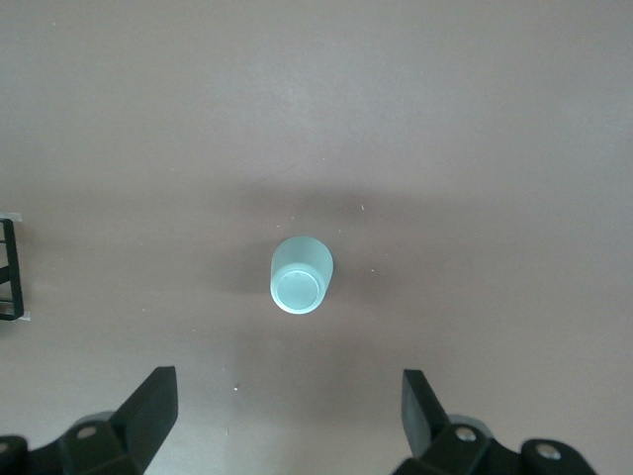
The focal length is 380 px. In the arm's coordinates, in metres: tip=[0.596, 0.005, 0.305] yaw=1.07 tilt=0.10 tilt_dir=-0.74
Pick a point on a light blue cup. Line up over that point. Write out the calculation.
Light blue cup: at (302, 267)
Where the gripper would land: (313, 234)
Gap right in the picture ≈ -0.009 m
Gap up in the picture ≈ -0.019 m
Picture right, in the arm's axes = (cos(yaw), sin(yaw)) = (cos(1.07), sin(1.07)) = (0.480, 0.877)
Picture up, in the arm's axes = (-sin(yaw), cos(yaw)) = (-0.877, 0.480)
Move = gap right × picture right + gap up × picture up = -0.009 × (0.480, 0.877) + (-0.019) × (-0.877, 0.480) = (0.012, -0.017) m
New position = tip + move = (0.596, 0.005) + (0.012, -0.017) = (0.608, -0.012) m
Length of the move = √(0.012² + (-0.017)²) = 0.021 m
Lined up before the move (within 0.02 m)? 0.021 ≥ 0.02, so no
